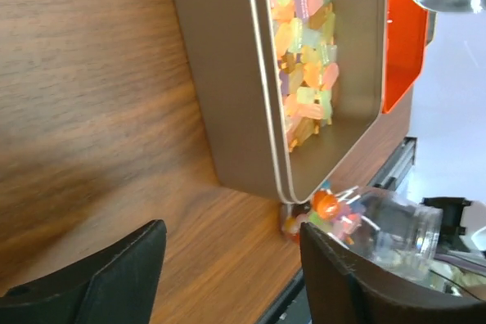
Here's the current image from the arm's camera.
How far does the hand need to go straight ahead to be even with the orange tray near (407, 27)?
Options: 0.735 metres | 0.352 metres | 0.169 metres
0.352 metres
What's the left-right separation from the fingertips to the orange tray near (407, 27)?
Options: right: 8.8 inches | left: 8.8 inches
right: 8.8 inches
